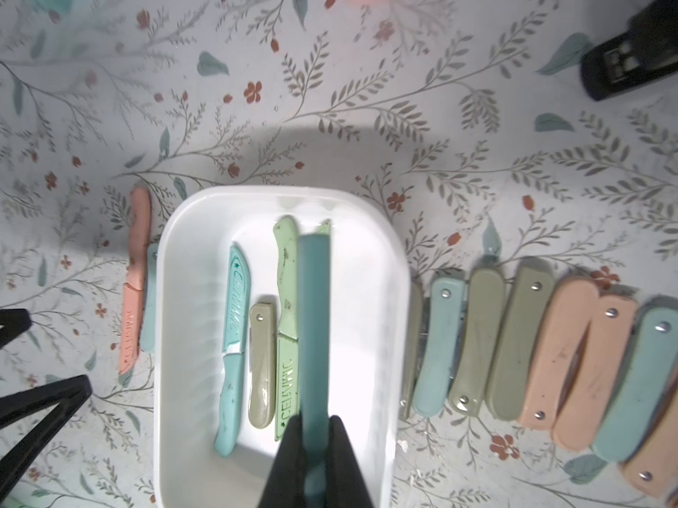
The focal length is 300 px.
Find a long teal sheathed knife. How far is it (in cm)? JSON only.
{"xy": [238, 268], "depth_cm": 25.3}
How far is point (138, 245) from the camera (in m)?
0.280
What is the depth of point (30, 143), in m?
0.321
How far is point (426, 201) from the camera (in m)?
0.218
